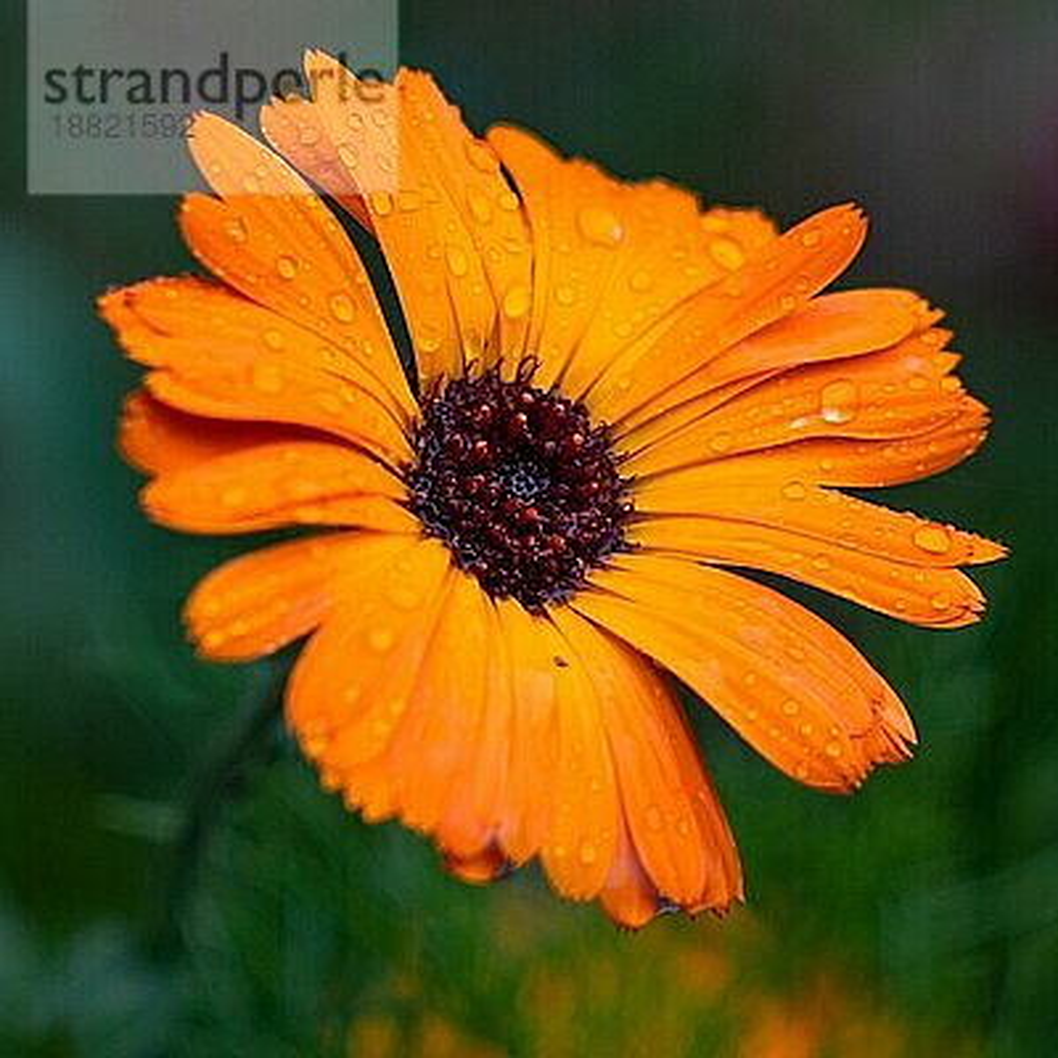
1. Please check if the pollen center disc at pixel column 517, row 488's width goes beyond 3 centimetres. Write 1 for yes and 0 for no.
0
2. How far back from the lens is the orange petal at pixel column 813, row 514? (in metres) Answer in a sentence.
Seen from the camera, the orange petal at pixel column 813, row 514 lies at a depth of 0.247 metres.
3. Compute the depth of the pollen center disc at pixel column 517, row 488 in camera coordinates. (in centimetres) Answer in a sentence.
The pollen center disc at pixel column 517, row 488 appears at a camera distance of 26.3 centimetres.
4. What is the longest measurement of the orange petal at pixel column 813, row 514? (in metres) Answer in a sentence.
The physical length of the orange petal at pixel column 813, row 514 comes to roughly 0.026 metres.
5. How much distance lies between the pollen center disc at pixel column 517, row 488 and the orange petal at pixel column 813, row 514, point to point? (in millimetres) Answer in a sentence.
Measured in 3D, the distance from the pollen center disc at pixel column 517, row 488 to the orange petal at pixel column 813, row 514 is 27 millimetres.
